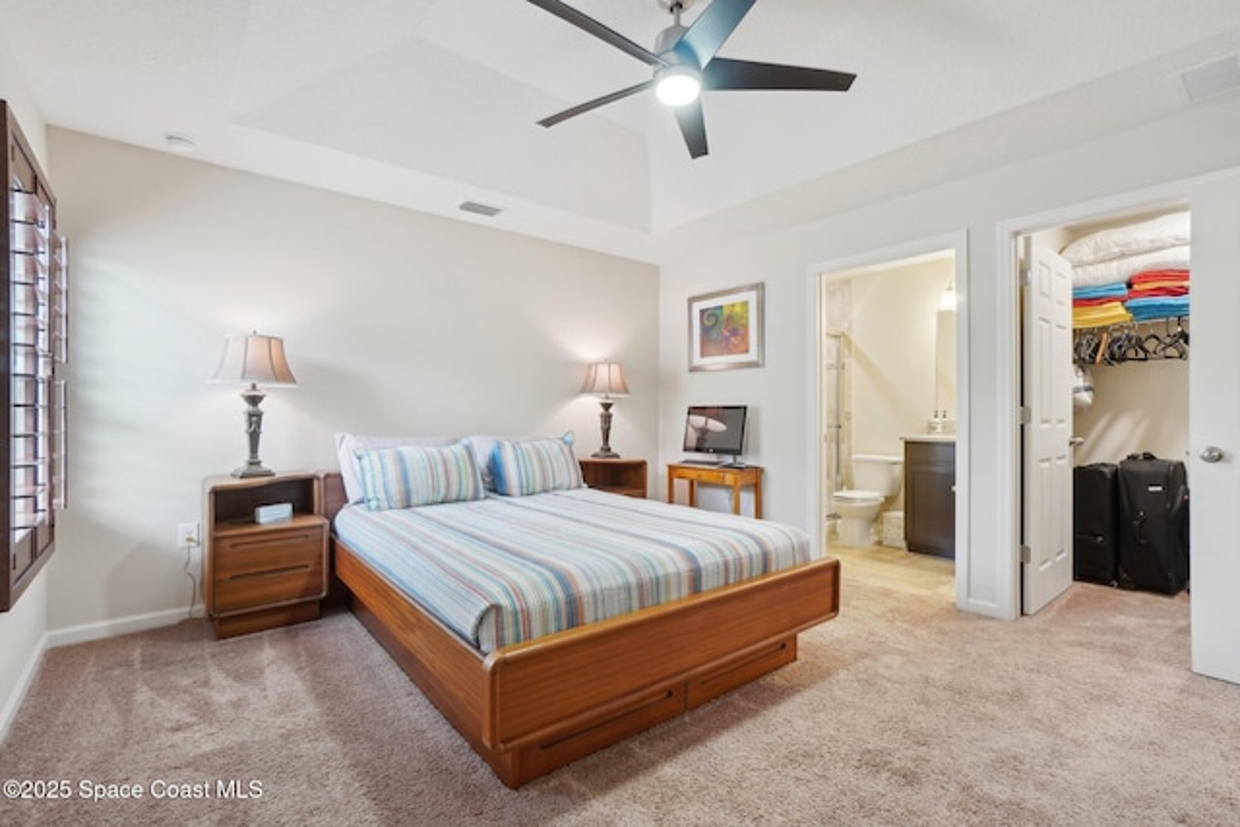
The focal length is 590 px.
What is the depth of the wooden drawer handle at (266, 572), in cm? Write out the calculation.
Endpoints: (225, 580), (318, 570)
Physical size ≈ 45.1 cm
Size in the image = √((318 - 225)² + (580 - 570)²) = 94 px
Depth = focal length × physical size / size in the image = 590 × 45.1 / 94 = 283.1 cm
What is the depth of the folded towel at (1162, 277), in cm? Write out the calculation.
Endpoints: (1129, 279), (1190, 274)
Physical size ≈ 36.0 cm
Size in the image = √((1190 - 1129)² + (279 - 274)²) = 61 px
Depth = focal length × physical size / size in the image = 590 × 36.0 / 61 = 348.2 cm
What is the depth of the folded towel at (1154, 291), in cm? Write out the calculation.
Endpoints: (1127, 291), (1189, 288)
Physical size ≈ 36.9 cm
Size in the image = √((1189 - 1127)² + (291 - 288)²) = 62 px
Depth = focal length × physical size / size in the image = 590 × 36.9 / 62 = 351.1 cm
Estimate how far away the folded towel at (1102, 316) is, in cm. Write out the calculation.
Endpoints: (1072, 321), (1130, 314)
Physical size ≈ 38.3 cm
Size in the image = √((1130 - 1072)² + (321 - 314)²) = 58 px
Depth = focal length × physical size / size in the image = 590 × 38.3 / 58 = 389.6 cm
